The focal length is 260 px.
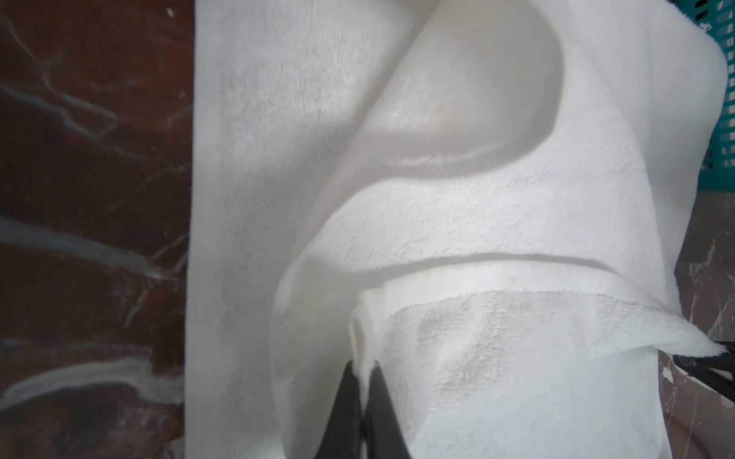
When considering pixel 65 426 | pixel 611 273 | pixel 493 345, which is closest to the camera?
pixel 65 426

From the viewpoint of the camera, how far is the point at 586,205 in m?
0.138

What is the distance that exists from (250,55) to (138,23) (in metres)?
0.033

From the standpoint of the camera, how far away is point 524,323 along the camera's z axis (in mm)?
128

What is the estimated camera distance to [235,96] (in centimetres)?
9.2

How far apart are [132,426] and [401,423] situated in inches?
3.69

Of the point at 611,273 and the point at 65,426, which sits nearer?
the point at 65,426

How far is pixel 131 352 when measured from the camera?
82 millimetres

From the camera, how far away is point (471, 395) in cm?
12.0

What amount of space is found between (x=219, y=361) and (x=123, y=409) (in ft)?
0.092

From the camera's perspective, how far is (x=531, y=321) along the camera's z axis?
0.426 feet

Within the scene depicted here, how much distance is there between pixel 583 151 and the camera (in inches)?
5.23

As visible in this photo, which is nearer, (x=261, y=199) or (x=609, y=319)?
(x=261, y=199)

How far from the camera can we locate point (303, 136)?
98mm

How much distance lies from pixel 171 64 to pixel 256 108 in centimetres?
2.8

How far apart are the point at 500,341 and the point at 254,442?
0.356 feet

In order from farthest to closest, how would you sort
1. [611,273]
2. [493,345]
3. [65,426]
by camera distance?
[611,273]
[493,345]
[65,426]

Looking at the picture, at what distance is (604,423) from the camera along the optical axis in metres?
0.174

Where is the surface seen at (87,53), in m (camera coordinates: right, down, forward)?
(-0.084, -0.049, 0.077)

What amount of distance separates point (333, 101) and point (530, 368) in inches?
5.68

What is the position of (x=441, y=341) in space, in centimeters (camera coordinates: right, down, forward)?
(3.2, 4.5, 11.6)

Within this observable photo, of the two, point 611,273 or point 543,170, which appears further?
point 611,273

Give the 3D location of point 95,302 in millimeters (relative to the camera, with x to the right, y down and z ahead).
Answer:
(-82, 20, 79)
